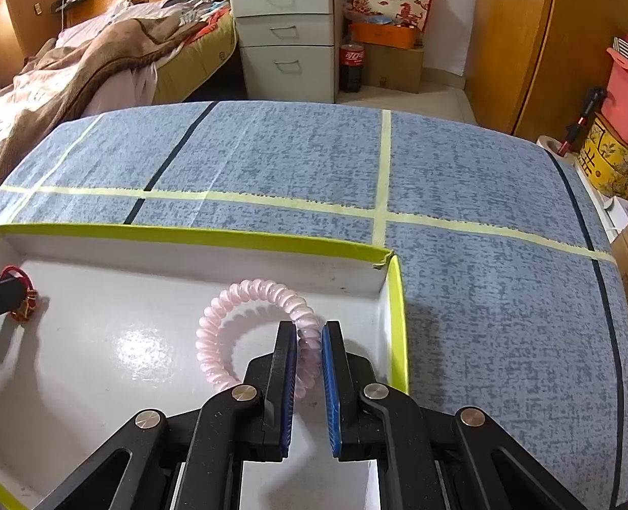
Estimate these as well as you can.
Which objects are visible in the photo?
A gripper, a coiled ring, a white box with a yellow-green rim, a table, a bed, drawers, a bottle and wooden furniture.
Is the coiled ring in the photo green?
No, it is not.
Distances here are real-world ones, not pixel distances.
How far do you reckon the spot at (245,389) is from the spot at (457,376)? A rough figure will do. Tell me briefly.
Around 9 centimeters.
Does the spot at (370,432) appear deeper in the image than the spot at (457,376)? (Y/N)
N
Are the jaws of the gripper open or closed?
Slightly open.
Based on this photo, what's the distance between the pink coil seen at (253,314) and the spot at (370,432)? A rough figure will do. Tell me briefly.
About 8 centimeters apart.
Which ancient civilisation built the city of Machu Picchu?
The Inca civilisation built Machu Picchu.
